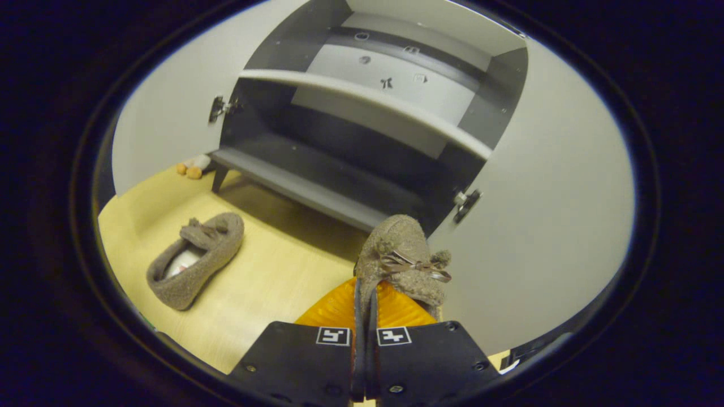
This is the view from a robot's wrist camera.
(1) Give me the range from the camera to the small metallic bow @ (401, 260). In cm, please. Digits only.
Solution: 14.1
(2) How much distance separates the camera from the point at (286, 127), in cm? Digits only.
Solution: 43.7
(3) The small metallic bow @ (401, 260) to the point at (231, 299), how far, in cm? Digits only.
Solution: 24.6
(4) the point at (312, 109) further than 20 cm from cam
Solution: yes
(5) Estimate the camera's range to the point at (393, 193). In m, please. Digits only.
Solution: 0.399
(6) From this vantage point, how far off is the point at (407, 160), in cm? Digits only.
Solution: 46.9
